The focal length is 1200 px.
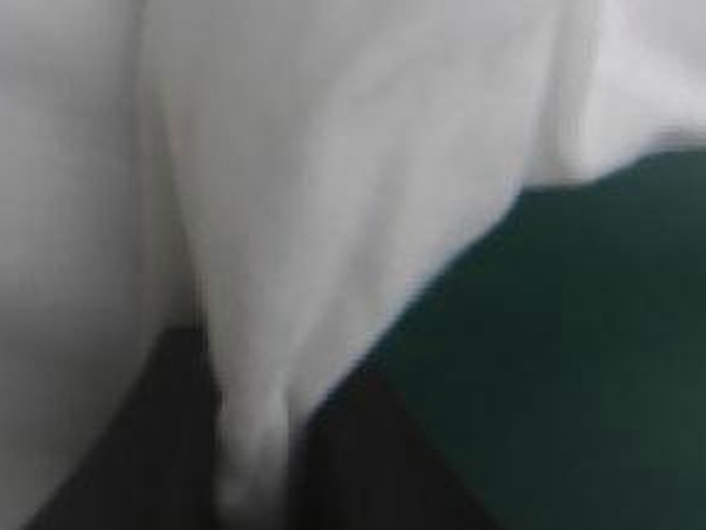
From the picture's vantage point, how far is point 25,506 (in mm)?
126

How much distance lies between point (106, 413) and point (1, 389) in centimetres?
1.1

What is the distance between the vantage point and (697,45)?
11.3 cm

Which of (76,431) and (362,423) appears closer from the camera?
(362,423)

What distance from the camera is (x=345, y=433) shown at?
0.099 metres

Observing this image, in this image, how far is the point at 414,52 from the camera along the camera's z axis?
11.0 centimetres

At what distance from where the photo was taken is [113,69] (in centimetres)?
10.9

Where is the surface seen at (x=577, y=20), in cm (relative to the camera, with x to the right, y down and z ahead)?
(2.1, -2.2, 11.1)

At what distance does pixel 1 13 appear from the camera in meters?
0.106

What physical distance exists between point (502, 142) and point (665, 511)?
0.041 m

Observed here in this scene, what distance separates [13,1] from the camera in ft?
0.348

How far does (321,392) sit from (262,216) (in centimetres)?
1.7

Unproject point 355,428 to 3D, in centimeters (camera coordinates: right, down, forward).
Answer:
(0.0, 1.3, 10.0)

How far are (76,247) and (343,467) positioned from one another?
3.6cm

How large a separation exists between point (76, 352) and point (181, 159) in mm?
23

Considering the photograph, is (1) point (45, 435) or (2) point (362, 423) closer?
(2) point (362, 423)

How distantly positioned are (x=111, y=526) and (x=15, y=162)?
0.135 ft

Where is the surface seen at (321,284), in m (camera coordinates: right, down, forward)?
(-0.003, 0.002, 0.113)

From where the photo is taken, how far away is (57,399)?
12.1cm

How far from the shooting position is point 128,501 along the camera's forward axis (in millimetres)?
88
